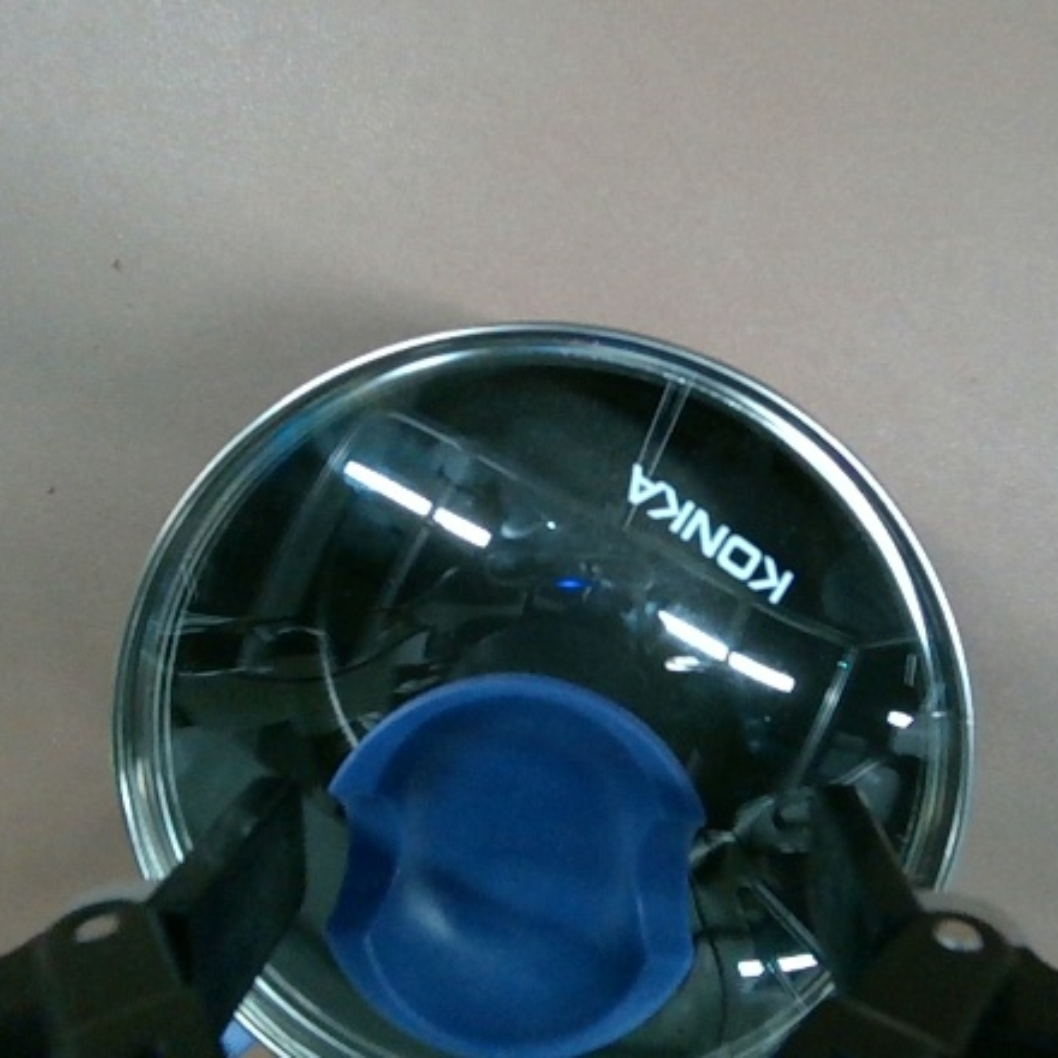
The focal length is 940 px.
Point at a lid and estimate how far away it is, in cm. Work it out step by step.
Pixel: (585, 510)
Edge pixels: (119, 691), (965, 691)
Size in pixels = 965 − 119 = 846 px
True size ≈ 16.8 cm
Distance from the camera = focal length × true size / size in pixels = 940 × 16.8 / 846 = 18.7 cm
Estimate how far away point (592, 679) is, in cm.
18.7
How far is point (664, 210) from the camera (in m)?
0.26
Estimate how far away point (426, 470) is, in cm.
18.9
